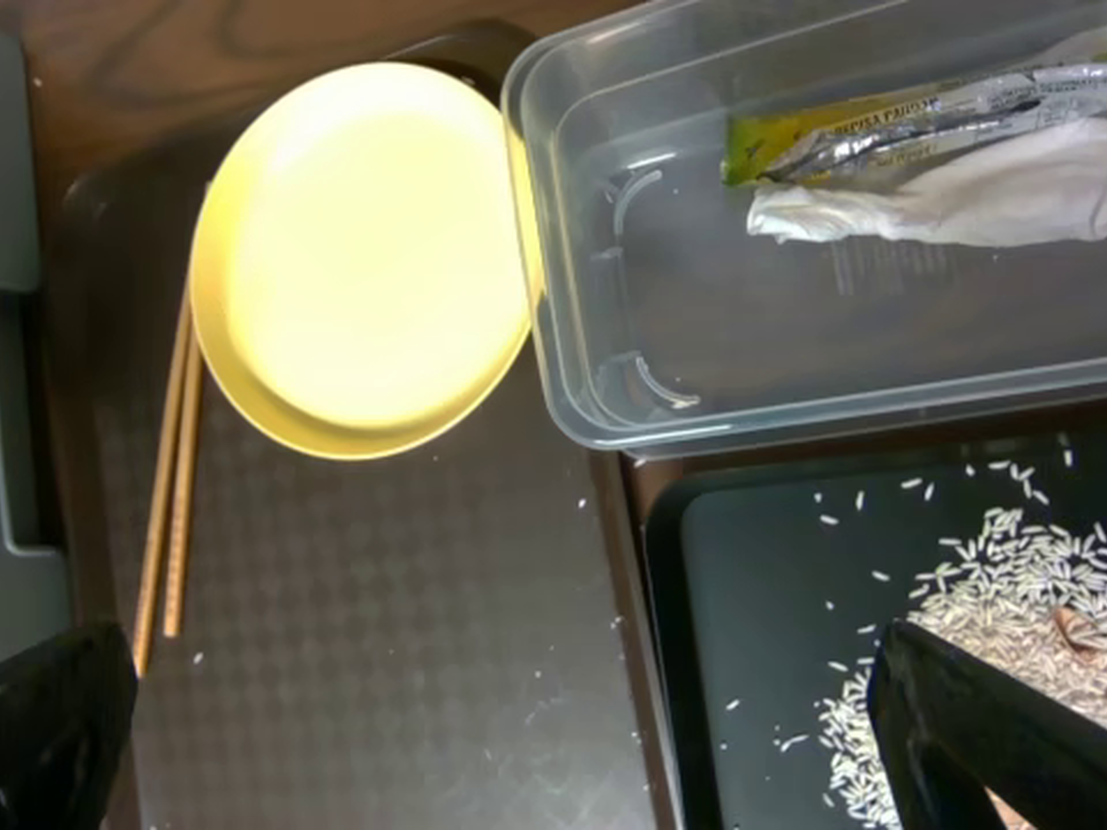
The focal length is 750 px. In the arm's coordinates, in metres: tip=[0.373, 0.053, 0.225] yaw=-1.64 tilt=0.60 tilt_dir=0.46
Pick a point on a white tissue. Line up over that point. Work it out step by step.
White tissue: pixel (1085, 176)
Where the gripper would land: (675, 538)
Offset right in the picture ≈ 0.141 m
Offset up in the picture ≈ 0.128 m
Picture right, in the arm's axes = (cos(yaw), sin(yaw)) = (cos(-1.64), sin(-1.64)) = (-0.069, -0.998)
Picture up, in the arm's axes = (-sin(yaw), cos(yaw)) = (0.998, -0.069)
Move = offset right · picture right + offset up · picture up = 0.141 · (-0.069, -0.998) + 0.128 · (0.998, -0.069) = (0.118, -0.150) m
Target = tip + move = (0.373, 0.053) + (0.118, -0.150) = (0.491, -0.097) m
Length of the move = √(0.118² + (-0.150)²) = 0.191 m
Lined up before the move (within 0.02 m)? 0.191 ≥ 0.02, so no
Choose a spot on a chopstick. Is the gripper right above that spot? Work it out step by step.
Chopstick: pixel (183, 323)
Where the gripper would land: (675, 538)
Offset right in the picture ≈ -0.255 m
Offset up in the picture ≈ 0.106 m
Picture right, in the arm's axes = (cos(yaw), sin(yaw)) = (cos(-1.64), sin(-1.64)) = (-0.069, -0.998)
Picture up, in the arm's axes = (-sin(yaw), cos(yaw)) = (0.998, -0.069)
Move = offset right · picture right + offset up · picture up = -0.255 · (-0.069, -0.998) + 0.106 · (0.998, -0.069) = (0.123, 0.247) m
Target = tip + move = (0.373, 0.053) + (0.123, 0.247) = (0.496, 0.300) m
Length of the move = √(0.123² + 0.247²) = 0.276 m
Lined up (within 0.02 m)? 0.276 ≥ 0.02, so no
